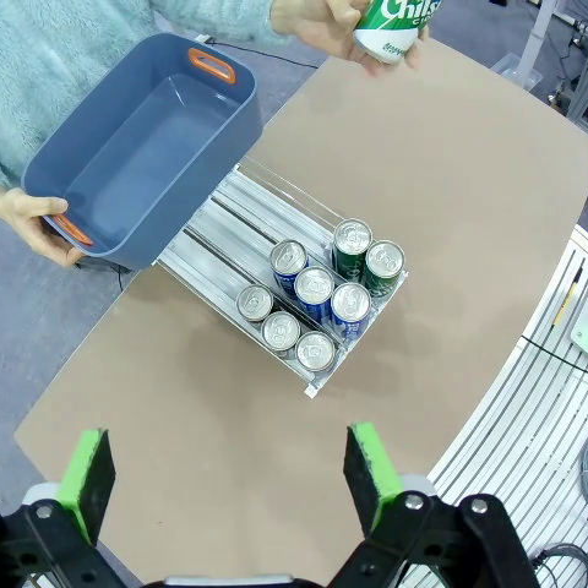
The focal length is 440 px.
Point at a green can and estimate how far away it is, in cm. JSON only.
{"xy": [352, 233], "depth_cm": 56.8}
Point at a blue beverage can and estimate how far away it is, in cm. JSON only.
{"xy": [314, 282], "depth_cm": 56.2}
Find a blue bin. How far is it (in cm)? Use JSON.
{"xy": [139, 156], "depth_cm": 59.4}
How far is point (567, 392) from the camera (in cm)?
67.1
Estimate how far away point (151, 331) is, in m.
0.75
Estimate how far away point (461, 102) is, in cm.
72.9
